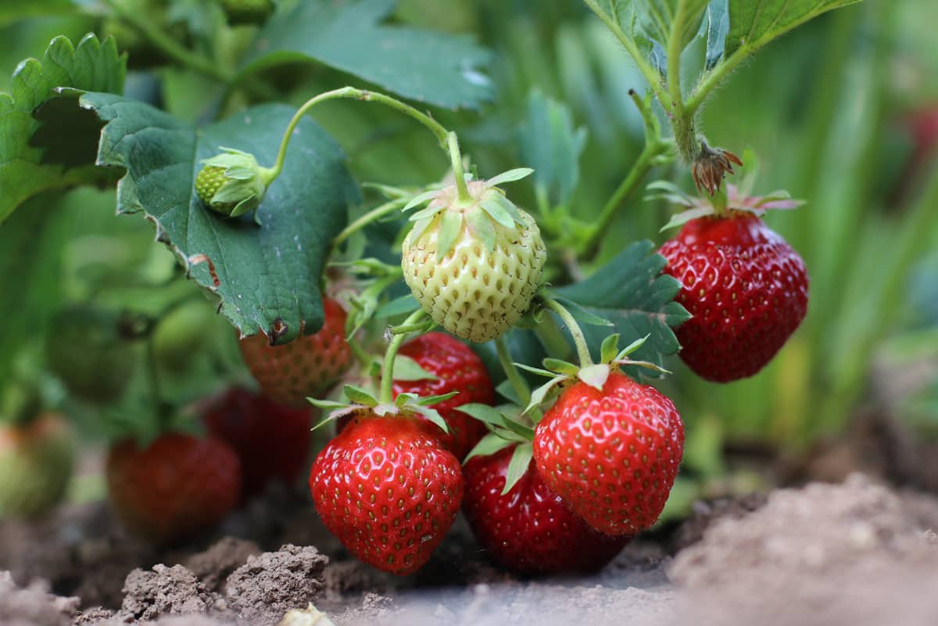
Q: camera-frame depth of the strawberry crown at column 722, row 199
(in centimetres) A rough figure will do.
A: 27 cm.
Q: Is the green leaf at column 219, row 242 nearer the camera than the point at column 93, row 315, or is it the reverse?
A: The green leaf at column 219, row 242.
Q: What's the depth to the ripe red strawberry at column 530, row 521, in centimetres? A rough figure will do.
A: 26 cm.
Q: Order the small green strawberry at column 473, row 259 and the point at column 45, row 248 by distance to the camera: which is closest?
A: The small green strawberry at column 473, row 259.
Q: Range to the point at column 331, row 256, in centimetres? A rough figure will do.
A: 28 cm.
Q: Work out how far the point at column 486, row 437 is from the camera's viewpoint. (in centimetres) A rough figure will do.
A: 26 cm.
